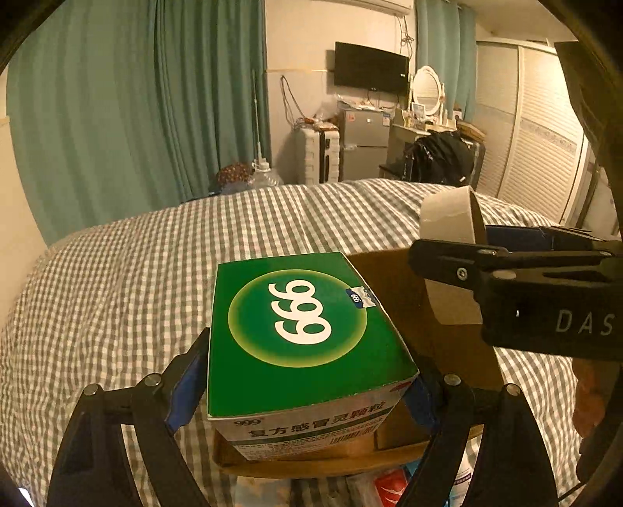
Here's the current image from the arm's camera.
Input: What distance separates the spot at pixel column 315, row 201 from the spot at pixel column 218, row 187?
A: 1.838 m B: 3.540 m
Output: A
Input: What is the distance between the camera and the spot at pixel column 218, row 187?
A: 3.225 m B: 2.043 m
Output: B
Input: Depth to the curtains at pixel column 136, row 117, please.
A: 1.063 m B: 0.533 m
Output: A
Input: I'm checking: the spot at pixel column 272, row 196 further than 1.1 m from the camera?
A: Yes B: No
Output: B
Input: Please report the distance between the lens and the spot at pixel column 315, row 201.
A: 0.331 m B: 0.760 m C: 0.502 m D: 1.151 m
Output: C
Input: Which is closest to the camera between the spot at pixel column 461, row 101 and the spot at pixel column 242, row 68?
A: the spot at pixel column 242, row 68 B: the spot at pixel column 461, row 101
Output: A
Input: What depth does the camera see the spot at pixel column 128, row 199 at?
A: 1.526 m B: 1.072 m
Output: B
